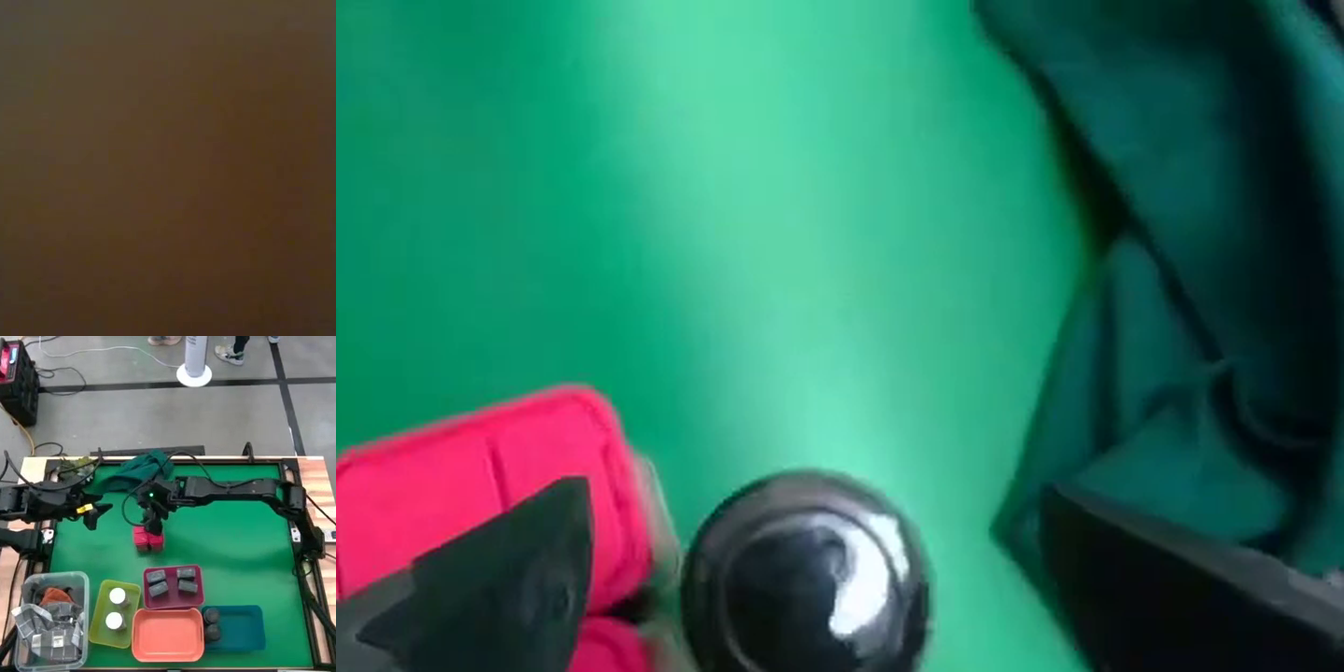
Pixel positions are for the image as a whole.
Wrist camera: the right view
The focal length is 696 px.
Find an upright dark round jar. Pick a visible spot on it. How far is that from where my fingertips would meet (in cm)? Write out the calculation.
Where the fingertips would meet: at (825, 508), depth ≈ 10.9 cm
Upright dark round jar: at (805, 598), depth ≈ 11.9 cm
Forward = object depth - fingertip depth = 11.9 - 10.9 = 1.0 cm
Right of the fingertips ≈ -0.2 cm
Down from the fingertips ≈ 1.7 cm
Total distance = √(forward² + right² + down²) = √(1.0² + (-0.2)² + 1.7²) = 2.0 cm
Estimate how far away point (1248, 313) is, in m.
0.212
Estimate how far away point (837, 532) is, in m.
0.123
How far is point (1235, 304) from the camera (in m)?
0.215
